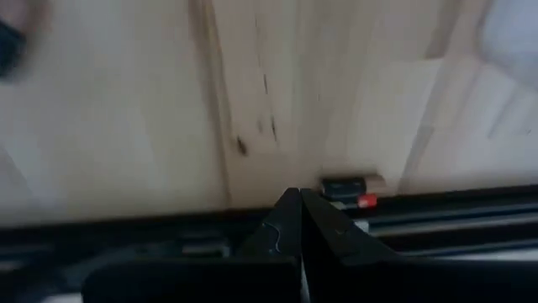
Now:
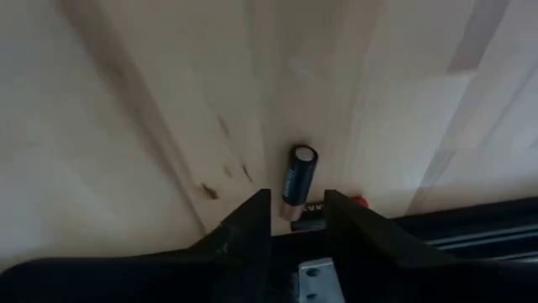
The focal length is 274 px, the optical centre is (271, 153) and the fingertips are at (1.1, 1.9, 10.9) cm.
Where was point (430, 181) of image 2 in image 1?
[414, 162]
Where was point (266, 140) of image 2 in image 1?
[294, 102]
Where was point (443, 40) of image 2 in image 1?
[419, 32]
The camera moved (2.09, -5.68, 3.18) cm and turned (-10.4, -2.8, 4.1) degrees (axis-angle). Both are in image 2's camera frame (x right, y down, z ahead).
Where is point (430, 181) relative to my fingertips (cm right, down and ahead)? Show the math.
Match in image 1: (414, 162)
Lens distortion: small
Corrected for the turn = (414, 162) rotated by (10.4, 2.8, -4.1) degrees = (432, 100)
Shift in y = 100 - 181 = -81 px
Pixels from centre = 100 - 153 = -53 px
Depth = (focal length × move down - pixels from centre × move ahead) / shift = (274 × (-5.68) - (-53) × 3.18) / (-81) = (-1556.32 - (-168.54)) / (-81) = -1387.78 / (-81) = 17.1 cm
Right of the camera = (x - centre x) × depth / focal length = (430 - 271) × 17.1 / 274 = 9.9 cm
Down from the camera = (y - centre y) × depth / focal length = (181 - 153) × 17.1 / 274 = 1.7 cm
Offset = (right, down, depth) - fingertips = (9.9, 1.7, 17.1) - (1.1, 1.9, 10.9) = (8.8, -0.2, 6.2) cm
If I closed now, would that point be between the fingertips? no
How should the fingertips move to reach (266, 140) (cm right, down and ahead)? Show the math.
Match in image 1: (294, 102)
Lens distortion: small
Corrected for the turn = (294, 102) rotated by (10.4, 2.8, -4.1) degrees = (303, 46)
Shift in y = 46 - 140 = -94 px
Pixels from centre = 46 - 153 = -107 px
Depth = (focal length × move down - pixels from centre × move ahead) / shift = (274 × (-5.68) - (-107) × 3.18) / (-94) = (-1556.32 - (-340.26)) / (-94) = -1216.06 / (-94) = 12.9 cm
Right of the camera = (x - centre x) × depth / focal length = (266 - 271) × 12.9 / 274 = -0.2 cm
Down from the camera = (y - centre y) × depth / focal length = (140 - 153) × 12.9 / 274 = -0.6 cm
Offset = (right, down, depth) - fingertips = (-0.2, -0.6, 12.9) - (1.1, 1.9, 10.9) = (-1.3, -2.5, 2.0) cm
If I closed now, would that point be between the fingertips? no
